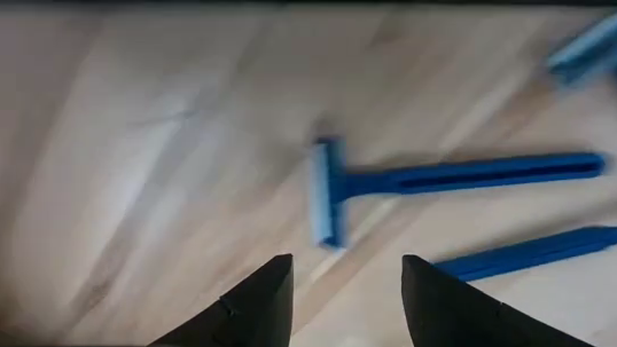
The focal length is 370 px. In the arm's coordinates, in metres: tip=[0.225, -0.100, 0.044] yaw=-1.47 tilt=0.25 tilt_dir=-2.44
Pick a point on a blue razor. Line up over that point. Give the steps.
Blue razor: at (341, 184)
Spot straight below the gripper: (325, 209)
Error right in the image ≈ 0.007 m
Error up in the image ≈ 0.007 m
Image right, in the arm's axes = (cos(yaw), sin(yaw)) = (cos(-1.47), sin(-1.47)) = (0.101, -0.995)
Image up, in the arm's axes = (-sin(yaw), cos(yaw)) = (0.995, 0.101)
Move = error right * image right + error up * image up = 0.007 * (0.101, -0.995) + 0.007 * (0.995, 0.101) = (0.008, -0.006) m
Goal = tip + move = (0.225, -0.100) + (0.008, -0.006) = (0.233, -0.106) m
Length of the move = sqrt(0.008^2 + (-0.006)^2) = 0.010 m
Already lined up (within 0.02 m)? 0.010 < 0.02, so yes
